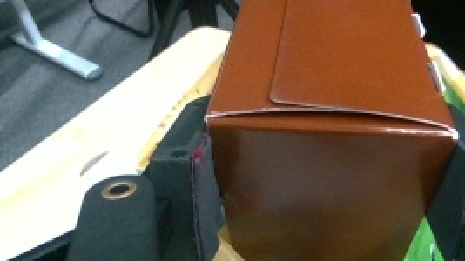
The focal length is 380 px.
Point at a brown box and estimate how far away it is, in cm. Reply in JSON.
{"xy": [331, 126], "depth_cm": 8.0}
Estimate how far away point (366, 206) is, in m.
0.092
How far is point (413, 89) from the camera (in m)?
0.087
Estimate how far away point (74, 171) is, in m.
0.339
